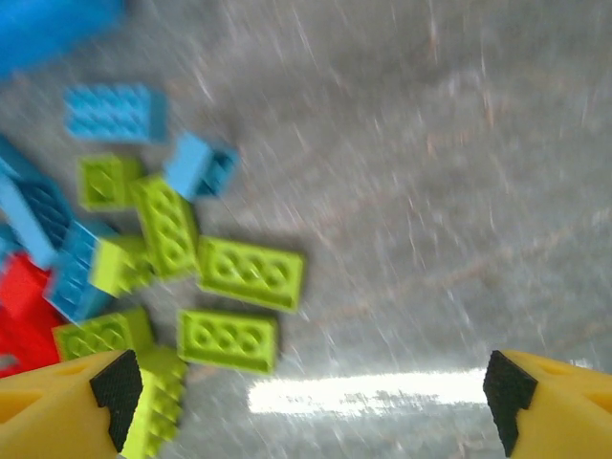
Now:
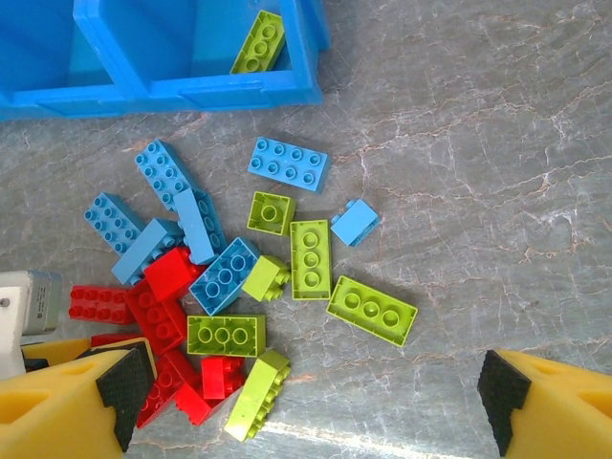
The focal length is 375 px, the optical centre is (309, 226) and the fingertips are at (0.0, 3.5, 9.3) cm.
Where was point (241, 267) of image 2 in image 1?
[91, 258]
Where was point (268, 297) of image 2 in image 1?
[125, 288]
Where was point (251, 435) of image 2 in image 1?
[152, 452]
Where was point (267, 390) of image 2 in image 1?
[150, 400]
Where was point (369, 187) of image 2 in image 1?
[218, 116]
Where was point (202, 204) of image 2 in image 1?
[37, 192]
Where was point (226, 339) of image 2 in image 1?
[100, 347]
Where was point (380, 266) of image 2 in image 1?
[253, 213]
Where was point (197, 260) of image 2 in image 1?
[40, 262]
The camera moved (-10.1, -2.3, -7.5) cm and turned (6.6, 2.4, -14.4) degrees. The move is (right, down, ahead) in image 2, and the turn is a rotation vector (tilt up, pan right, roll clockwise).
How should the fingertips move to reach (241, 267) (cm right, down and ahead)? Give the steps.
In image 1: (91, 258)
Lens distortion: small
Corrected for the turn = (91, 258) rotated by (-6.6, -2.4, 14.4) degrees = (61, 243)
Shift in x = 61 - 241 = -180 px
Pixels from centre = 61 - 309 = -248 px
Depth = (focal length · move right - pixels from centre · move ahead) / shift = (375 · (-10.1) - (-248) · (-7.5)) / (-180) = (-3787.5 - 1860) / (-180) = -5647.5 / (-180) = 31.4 cm
Right of the camera = (x - centre x) · depth / focal length = (241 - 309) · 31.4 / 375 = -5.7 cm
Down from the camera = (y - centre y) · depth / focal length = (267 - 226) · 31.4 / 375 = 3.4 cm
Offset = (right, down, depth) - fingertips = (-5.7, 3.4, 31.4) - (0.0, 3.5, 9.3) = (-5.7, -0.1, 22.1) cm
Between the fingers? no
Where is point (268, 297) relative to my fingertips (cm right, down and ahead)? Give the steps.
In image 1: (125, 288)
Lens distortion: small
Corrected for the turn = (125, 288) rotated by (-6.6, -2.4, 14.4) degrees = (86, 283)
Shift in x = 86 - 268 = -182 px
Pixels from centre = 86 - 309 = -223 px
Depth = (focal length · move right - pixels from centre · move ahead) / shift = (375 · (-10.1) - (-223) · (-7.5)) / (-182) = (-3787.5 - 1672.5) / (-182) = -5460 / (-182) = 30.0 cm
Right of the camera = (x - centre x) · depth / focal length = (268 - 309) · 30.0 / 375 = -3.3 cm
Down from the camera = (y - centre y) · depth / focal length = (297 - 226) · 30.0 / 375 = 5.7 cm
Offset = (right, down, depth) - fingertips = (-3.3, 5.7, 30.0) - (0.0, 3.5, 9.3) = (-3.3, 2.2, 20.7) cm
Between the fingers? no
